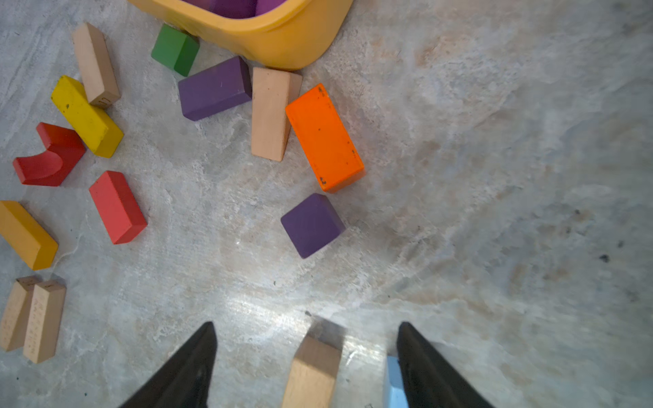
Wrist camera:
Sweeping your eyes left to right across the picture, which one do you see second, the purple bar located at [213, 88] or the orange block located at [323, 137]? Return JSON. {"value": "the orange block"}
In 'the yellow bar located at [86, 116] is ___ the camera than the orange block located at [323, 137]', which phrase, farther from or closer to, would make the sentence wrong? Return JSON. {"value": "closer to"}
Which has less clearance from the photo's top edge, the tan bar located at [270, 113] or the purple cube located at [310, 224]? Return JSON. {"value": "the tan bar"}
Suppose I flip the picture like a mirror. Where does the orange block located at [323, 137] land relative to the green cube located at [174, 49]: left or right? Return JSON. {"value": "left"}
